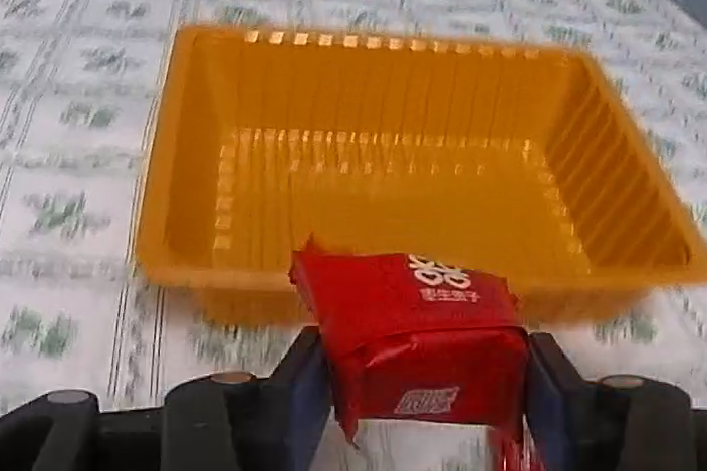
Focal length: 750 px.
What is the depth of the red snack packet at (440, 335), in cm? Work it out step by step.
Real size ≈ 3.7 cm
Endpoints: (323, 341), (523, 332)
Size in pixels = sqrt((523 - 323)^2 + (341 - 332)^2) = 200 px
Distance = focal length * real size / size in pixels = 750 * 3.7 / 200 = 13.9 cm
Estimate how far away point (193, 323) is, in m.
0.347
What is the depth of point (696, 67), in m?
0.686
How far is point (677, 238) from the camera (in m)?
0.374
